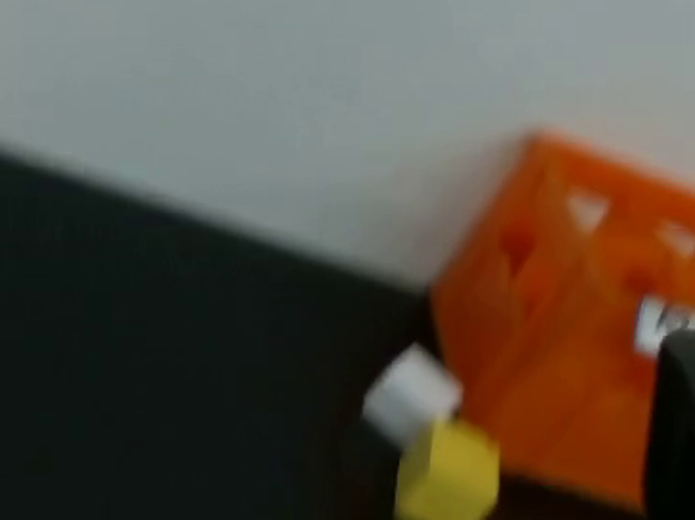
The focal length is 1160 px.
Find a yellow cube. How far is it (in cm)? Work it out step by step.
Pixel: (450, 465)
Edges: (403, 461), (495, 501)
Size in pixels = sqrt((495 - 403)^2 + (501 - 461)^2) = 100 px
Physical size: about 4.8 cm
Distance from the camera = focal length * physical size / size in pixels = 1160 * 4.8 / 100 = 55.7 cm
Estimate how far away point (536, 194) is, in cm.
64.9
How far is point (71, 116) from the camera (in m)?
0.65
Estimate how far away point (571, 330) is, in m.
0.57
